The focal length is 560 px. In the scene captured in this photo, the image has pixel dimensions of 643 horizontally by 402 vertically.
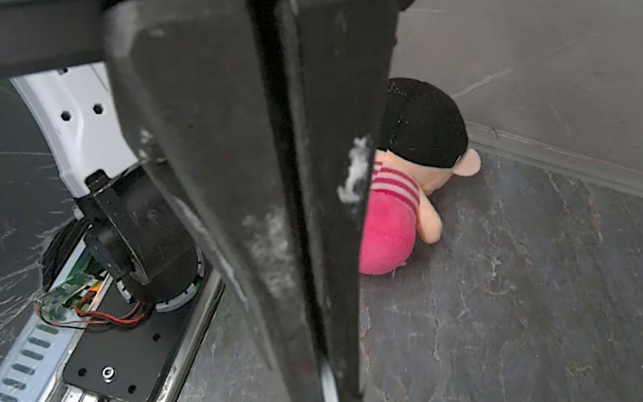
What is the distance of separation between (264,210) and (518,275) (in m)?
0.46

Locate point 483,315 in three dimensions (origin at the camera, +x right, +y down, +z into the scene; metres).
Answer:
(0.142, 0.093, 0.481)

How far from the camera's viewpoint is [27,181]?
1.734 feet

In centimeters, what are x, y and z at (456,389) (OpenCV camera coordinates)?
(10.9, 14.1, 44.4)

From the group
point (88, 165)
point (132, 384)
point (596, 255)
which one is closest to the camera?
point (88, 165)

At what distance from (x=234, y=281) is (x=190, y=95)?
33mm

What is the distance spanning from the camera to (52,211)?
51.1 centimetres

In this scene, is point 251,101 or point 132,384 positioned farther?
point 132,384

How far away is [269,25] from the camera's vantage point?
3.74 inches

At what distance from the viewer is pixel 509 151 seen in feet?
1.98

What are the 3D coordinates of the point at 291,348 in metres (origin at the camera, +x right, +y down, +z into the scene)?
(-0.005, 0.025, 0.102)

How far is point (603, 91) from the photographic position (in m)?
0.58

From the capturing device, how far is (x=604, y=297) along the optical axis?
497 millimetres

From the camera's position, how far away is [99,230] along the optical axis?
1.184 feet

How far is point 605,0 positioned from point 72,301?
53.6cm

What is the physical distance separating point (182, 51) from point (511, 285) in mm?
466

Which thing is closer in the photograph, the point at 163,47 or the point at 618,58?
the point at 163,47

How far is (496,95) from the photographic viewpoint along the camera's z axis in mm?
633

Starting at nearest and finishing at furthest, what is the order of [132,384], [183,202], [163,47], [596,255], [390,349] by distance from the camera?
[163,47] → [183,202] → [132,384] → [390,349] → [596,255]

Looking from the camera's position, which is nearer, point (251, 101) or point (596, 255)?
point (251, 101)

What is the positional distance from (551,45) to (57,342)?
20.61 inches

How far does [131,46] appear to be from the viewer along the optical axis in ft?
0.27
